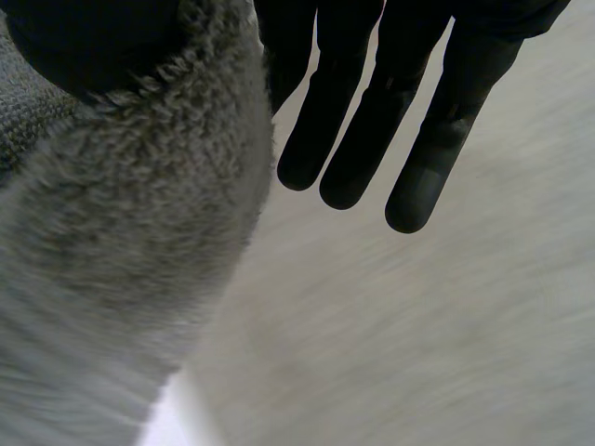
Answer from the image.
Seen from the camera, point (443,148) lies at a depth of 0.11 m.
